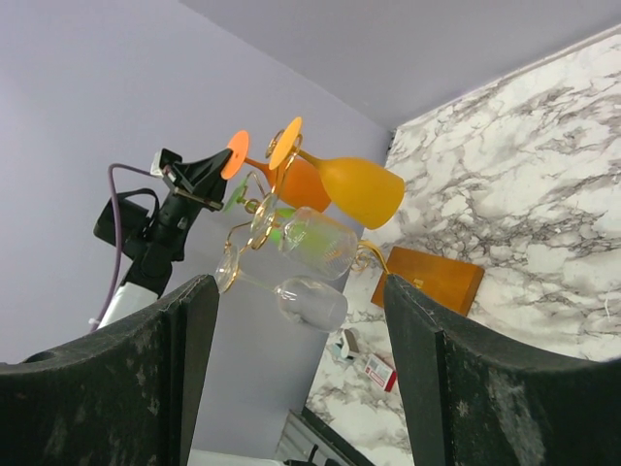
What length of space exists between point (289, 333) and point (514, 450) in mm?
838

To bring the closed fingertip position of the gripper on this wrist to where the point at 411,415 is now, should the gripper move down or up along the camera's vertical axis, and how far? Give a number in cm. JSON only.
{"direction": "down", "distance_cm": 3.2}

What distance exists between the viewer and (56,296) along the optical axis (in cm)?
67.4

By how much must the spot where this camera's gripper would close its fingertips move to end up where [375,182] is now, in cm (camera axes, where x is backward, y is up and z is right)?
(-33.5, 8.8, 8.5)

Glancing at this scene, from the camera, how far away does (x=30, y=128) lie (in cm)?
66.6

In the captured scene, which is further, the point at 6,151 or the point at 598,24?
the point at 6,151

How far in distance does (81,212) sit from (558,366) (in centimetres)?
79.2

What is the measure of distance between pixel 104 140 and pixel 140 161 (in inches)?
2.86

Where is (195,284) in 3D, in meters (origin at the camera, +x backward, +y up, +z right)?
(-0.130, -0.017, -0.040)

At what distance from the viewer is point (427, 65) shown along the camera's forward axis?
2.458 ft

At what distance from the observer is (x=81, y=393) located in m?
0.06

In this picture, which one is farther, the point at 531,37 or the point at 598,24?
the point at 531,37

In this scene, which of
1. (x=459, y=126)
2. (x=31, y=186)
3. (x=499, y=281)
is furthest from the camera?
(x=459, y=126)

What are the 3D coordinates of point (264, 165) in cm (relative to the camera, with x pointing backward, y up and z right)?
(-55.0, 10.1, -7.1)

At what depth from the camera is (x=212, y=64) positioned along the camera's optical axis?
818 millimetres

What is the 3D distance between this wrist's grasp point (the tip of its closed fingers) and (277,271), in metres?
0.72

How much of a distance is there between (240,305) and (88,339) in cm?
75.3

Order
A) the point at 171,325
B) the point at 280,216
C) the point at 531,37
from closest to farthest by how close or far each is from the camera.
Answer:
1. the point at 171,325
2. the point at 280,216
3. the point at 531,37

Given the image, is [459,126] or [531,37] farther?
[459,126]

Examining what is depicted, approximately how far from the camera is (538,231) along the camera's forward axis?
0.52 meters

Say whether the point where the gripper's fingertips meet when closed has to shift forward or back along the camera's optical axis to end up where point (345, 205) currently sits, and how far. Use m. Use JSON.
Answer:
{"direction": "forward", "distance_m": 0.343}

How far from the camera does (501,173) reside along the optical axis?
617 millimetres

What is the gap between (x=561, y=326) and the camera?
0.45 metres

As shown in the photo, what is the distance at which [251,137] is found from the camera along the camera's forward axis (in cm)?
85.2

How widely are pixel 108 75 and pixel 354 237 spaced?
607mm

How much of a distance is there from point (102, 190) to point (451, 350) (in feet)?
2.54

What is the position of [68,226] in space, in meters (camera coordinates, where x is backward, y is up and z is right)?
(-0.686, 0.017, -0.447)
